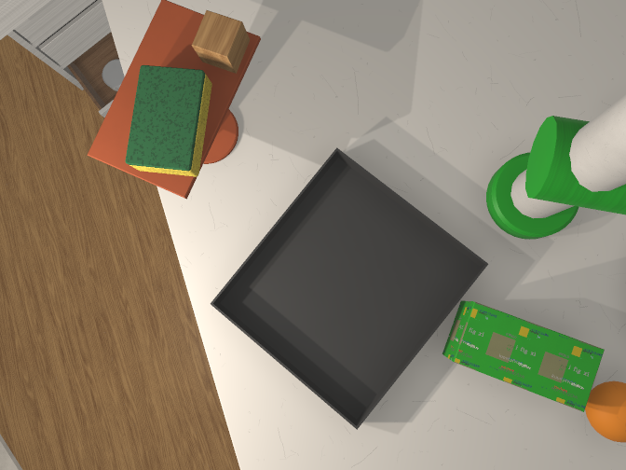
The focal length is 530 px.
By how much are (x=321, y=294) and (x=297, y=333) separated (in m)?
0.057

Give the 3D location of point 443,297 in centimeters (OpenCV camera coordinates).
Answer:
(16.0, 7.7, 65.0)

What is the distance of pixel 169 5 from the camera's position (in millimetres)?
580

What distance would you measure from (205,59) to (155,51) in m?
0.064

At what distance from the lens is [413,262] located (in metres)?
0.658

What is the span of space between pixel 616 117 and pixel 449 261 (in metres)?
0.306

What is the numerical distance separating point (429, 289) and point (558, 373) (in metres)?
0.167

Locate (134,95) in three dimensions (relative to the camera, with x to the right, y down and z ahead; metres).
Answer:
(-0.193, -0.150, 0.571)

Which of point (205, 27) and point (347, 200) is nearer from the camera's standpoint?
point (205, 27)

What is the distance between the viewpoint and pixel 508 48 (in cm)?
68.1

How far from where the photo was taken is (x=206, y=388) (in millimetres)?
1439

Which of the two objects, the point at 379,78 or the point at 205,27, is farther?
the point at 379,78

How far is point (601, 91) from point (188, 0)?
55.2 centimetres

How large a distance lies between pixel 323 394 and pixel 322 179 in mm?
265

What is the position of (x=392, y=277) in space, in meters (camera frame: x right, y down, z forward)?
(0.099, 0.053, 0.658)

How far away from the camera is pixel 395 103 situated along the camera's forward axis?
685mm

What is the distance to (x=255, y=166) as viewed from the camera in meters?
0.691

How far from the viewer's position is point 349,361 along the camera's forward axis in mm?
651

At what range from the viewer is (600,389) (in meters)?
0.593

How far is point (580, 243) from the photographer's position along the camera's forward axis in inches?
25.46
